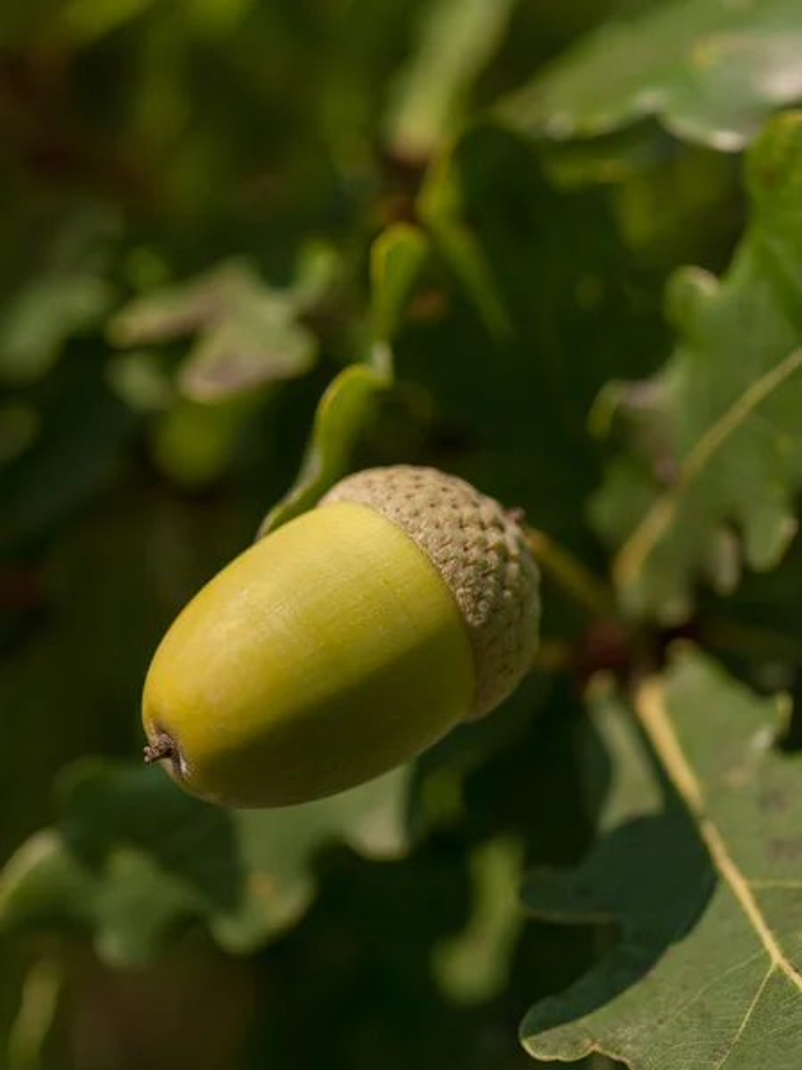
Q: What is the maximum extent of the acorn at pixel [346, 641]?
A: About 1.1 inches, I think.
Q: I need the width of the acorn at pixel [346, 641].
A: Maybe 0.7 inches.
